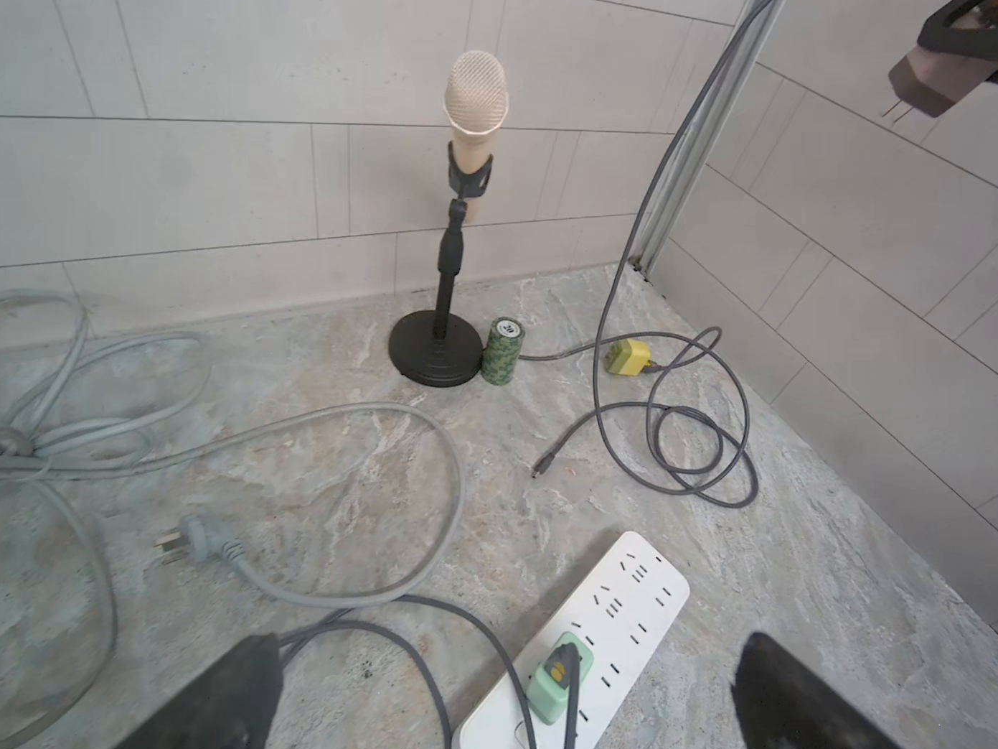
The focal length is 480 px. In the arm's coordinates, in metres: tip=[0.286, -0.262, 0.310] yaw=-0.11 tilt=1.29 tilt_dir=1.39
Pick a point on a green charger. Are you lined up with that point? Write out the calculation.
Green charger: pixel (559, 677)
Spot straight below the gripper: below the image
Offset right in the image ≈ 0.083 m
Offset up in the image ≈ 0.060 m
Image right, in the arm's axes = (cos(yaw), sin(yaw)) = (cos(-0.11), sin(-0.11)) = (0.994, -0.110)
Image up, in the arm's axes = (-sin(yaw), cos(yaw)) = (0.110, 0.994)
Move = offset right · image right + offset up · image up = 0.083 · (0.994, -0.110) + 0.060 · (0.110, 0.994) = (0.089, 0.051) m
Target = tip + move = (0.286, -0.262) + (0.089, 0.051) = (0.375, -0.211) m
Distance to move = √(0.089² + 0.051²) = 0.103 m
Lined up (within 0.02 m)? 0.103 ≥ 0.02, so no
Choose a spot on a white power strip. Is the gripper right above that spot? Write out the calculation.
White power strip: pixel (642, 591)
Spot straight below the gripper: below the image
Offset right in the image ≈ 0.180 m
Offset up in the image ≈ 0.142 m
Image right, in the arm's axes = (cos(yaw), sin(yaw)) = (cos(-0.11), sin(-0.11)) = (0.994, -0.110)
Image up, in the arm's axes = (-sin(yaw), cos(yaw)) = (0.110, 0.994)
Move = offset right · image right + offset up · image up = 0.180 · (0.994, -0.110) + 0.142 · (0.110, 0.994) = (0.195, 0.121) m
Target = tip + move = (0.286, -0.262) + (0.195, 0.121) = (0.481, -0.141) m
Distance to move = √(0.195² + 0.121²) = 0.229 m
Lined up (within 0.02 m)? 0.229 ≥ 0.02, so no
